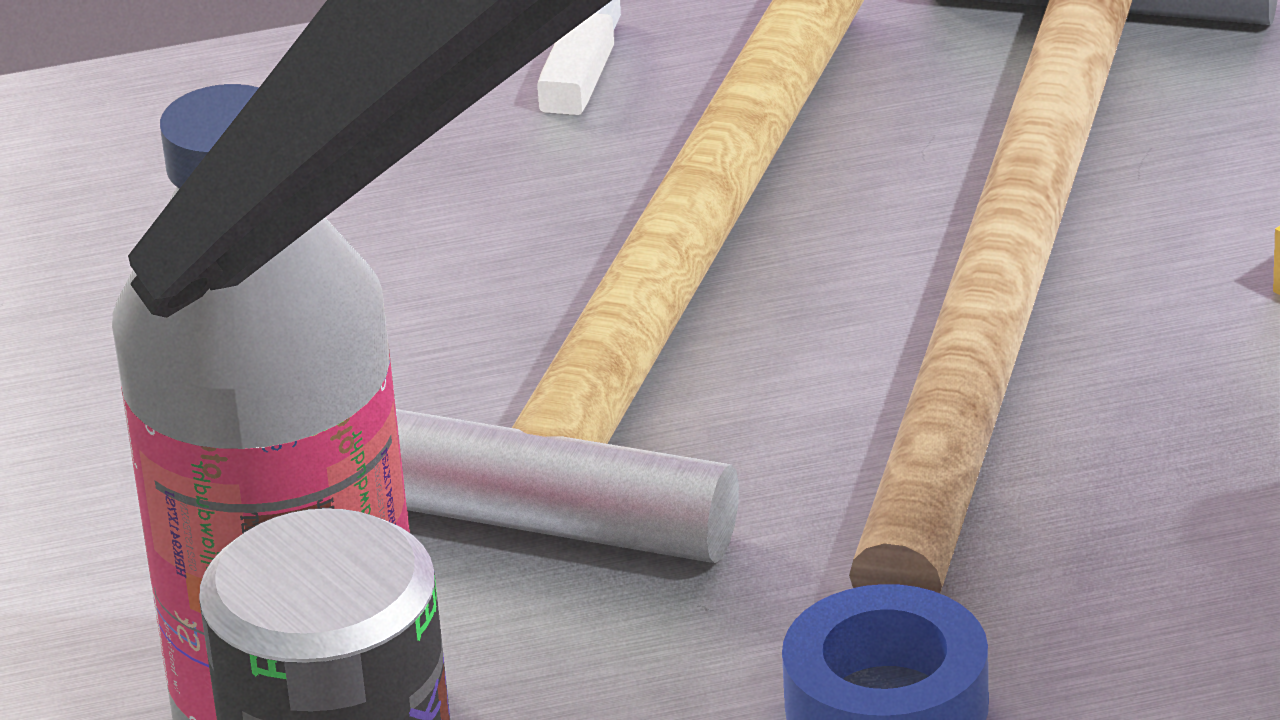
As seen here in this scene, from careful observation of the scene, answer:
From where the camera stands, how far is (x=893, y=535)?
1.195 metres

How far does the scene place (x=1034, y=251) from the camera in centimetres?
130.6

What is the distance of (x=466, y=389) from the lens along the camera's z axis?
51.28 inches

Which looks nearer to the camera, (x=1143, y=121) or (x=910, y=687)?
(x=910, y=687)

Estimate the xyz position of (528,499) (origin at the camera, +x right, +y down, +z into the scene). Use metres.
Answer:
(-0.030, 0.038, 1.230)

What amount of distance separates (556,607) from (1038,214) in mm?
201

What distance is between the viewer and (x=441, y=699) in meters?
1.035

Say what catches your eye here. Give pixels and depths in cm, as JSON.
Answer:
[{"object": "plug", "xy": [578, 63], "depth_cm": 141.8}]

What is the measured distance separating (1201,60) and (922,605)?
0.305m

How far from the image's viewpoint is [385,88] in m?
0.733

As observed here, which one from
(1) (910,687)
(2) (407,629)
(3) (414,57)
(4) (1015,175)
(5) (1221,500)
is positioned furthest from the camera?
(4) (1015,175)

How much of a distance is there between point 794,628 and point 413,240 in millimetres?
242

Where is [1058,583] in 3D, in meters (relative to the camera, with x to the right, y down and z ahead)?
(0.112, 0.060, 1.215)

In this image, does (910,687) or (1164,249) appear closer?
(910,687)

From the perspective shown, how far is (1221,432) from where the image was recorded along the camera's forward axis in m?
1.265

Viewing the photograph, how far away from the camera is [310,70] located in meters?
0.739

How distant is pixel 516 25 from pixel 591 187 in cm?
63.2

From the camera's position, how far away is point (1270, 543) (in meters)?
1.224
